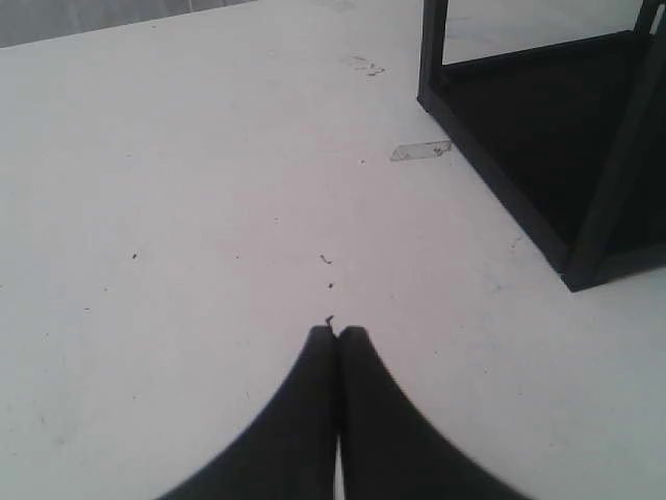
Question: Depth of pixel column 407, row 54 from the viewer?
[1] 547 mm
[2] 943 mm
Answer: 1

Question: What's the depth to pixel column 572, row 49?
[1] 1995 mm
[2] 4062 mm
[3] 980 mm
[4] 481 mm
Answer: 4

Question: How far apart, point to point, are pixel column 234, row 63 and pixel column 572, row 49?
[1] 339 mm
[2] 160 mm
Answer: 1

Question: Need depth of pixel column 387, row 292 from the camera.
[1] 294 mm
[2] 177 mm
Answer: 1

